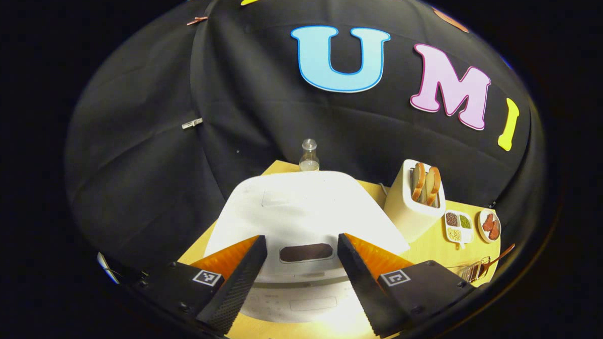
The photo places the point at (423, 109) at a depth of 0.370 m.
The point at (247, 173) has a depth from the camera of 0.784 m.
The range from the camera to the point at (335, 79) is 0.424 m.
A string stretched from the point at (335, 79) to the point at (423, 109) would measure 0.308 m.
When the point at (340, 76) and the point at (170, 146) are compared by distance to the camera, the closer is the point at (340, 76).
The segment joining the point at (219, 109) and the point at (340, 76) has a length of 0.519 m.
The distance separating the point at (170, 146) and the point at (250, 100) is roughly 0.429 m.
